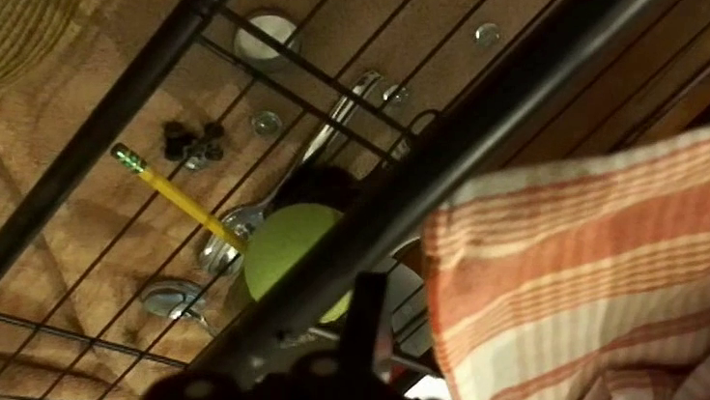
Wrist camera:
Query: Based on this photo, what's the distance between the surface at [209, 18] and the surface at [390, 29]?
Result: 19.6 centimeters
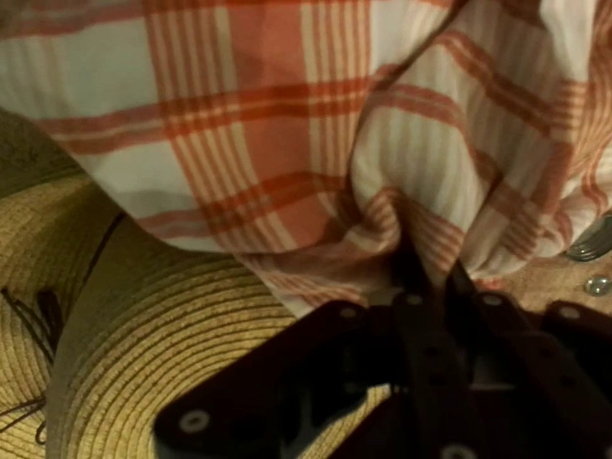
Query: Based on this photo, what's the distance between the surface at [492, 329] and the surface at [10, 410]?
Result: 28.6 centimeters
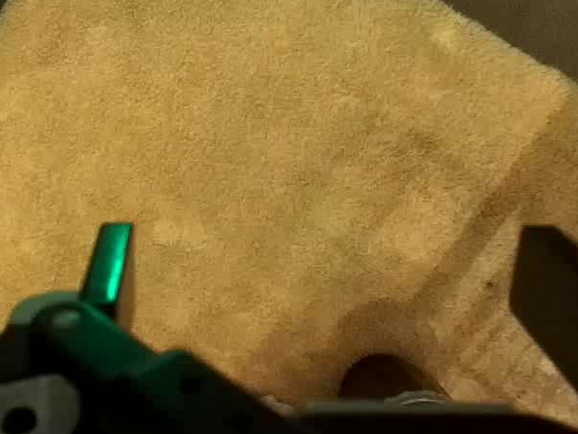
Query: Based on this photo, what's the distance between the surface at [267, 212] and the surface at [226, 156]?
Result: 4.9 centimeters
